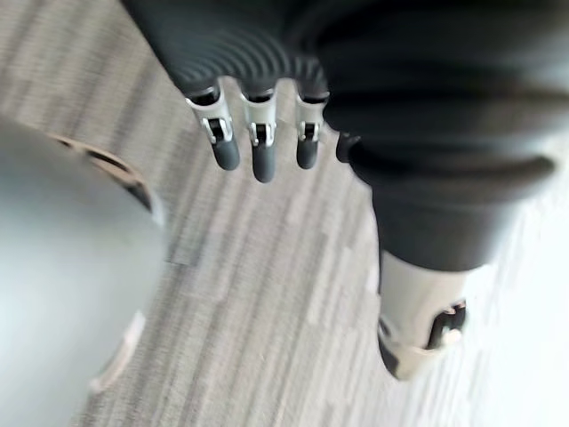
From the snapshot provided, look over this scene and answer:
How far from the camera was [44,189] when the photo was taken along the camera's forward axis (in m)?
0.138

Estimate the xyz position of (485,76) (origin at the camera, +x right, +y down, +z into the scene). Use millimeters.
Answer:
(30, -22, 42)

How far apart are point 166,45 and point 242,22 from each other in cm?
2.3

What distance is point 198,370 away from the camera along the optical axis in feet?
1.970

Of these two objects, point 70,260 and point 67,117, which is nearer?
point 70,260

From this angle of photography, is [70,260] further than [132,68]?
No

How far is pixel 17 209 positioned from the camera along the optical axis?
125 mm

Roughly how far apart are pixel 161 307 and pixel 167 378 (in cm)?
15.3

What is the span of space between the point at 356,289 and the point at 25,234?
2.605 ft

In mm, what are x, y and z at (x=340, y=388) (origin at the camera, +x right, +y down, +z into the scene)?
(145, 501, 814)

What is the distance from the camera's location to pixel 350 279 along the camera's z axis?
812 mm

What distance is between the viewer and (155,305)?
0.553 meters

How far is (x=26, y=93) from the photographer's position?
0.449 m

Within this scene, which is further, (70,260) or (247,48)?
(70,260)

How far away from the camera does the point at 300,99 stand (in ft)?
0.485

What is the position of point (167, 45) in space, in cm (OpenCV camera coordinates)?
(-3.0, -4.2, 6.6)

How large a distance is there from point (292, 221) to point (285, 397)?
0.468 m

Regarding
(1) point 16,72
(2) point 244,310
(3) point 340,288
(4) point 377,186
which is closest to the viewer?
(4) point 377,186

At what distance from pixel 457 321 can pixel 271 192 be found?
59.9 cm

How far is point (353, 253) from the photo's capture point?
2.669 ft

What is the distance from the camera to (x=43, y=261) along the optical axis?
0.428ft

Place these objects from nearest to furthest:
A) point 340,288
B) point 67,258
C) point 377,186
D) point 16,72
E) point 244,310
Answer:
point 377,186, point 67,258, point 16,72, point 244,310, point 340,288
